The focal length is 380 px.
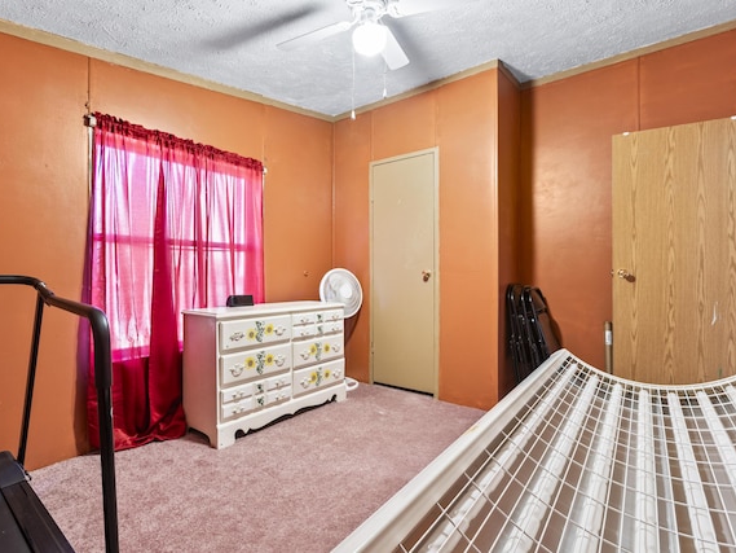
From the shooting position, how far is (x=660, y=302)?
250 centimetres

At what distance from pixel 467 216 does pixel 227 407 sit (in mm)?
2279

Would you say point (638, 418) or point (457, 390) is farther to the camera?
point (457, 390)

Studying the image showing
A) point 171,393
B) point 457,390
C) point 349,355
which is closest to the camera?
point 171,393

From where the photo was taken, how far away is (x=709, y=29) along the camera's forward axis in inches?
101

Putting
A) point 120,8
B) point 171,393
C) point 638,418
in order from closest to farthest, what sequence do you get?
point 638,418 < point 120,8 < point 171,393

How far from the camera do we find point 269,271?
3472mm

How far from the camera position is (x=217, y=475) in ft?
6.91

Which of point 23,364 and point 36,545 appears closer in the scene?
point 36,545

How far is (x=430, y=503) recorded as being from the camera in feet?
2.85

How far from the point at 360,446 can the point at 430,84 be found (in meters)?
2.91

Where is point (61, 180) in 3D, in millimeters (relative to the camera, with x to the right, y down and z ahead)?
(-1912, -595, 2332)

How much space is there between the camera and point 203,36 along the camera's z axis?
8.12ft

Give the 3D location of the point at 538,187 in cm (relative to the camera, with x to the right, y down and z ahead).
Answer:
(143, -75, 328)

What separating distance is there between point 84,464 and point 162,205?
1705mm

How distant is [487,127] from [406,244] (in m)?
1.15

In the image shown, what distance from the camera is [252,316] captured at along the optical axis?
263cm

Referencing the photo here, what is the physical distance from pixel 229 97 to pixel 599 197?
3058mm

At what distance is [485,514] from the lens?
3.11 feet

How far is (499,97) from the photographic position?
300 cm

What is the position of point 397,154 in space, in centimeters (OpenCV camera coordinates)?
(27, -112, 357)

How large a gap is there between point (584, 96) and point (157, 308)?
11.7ft

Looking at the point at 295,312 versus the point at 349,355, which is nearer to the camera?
the point at 295,312
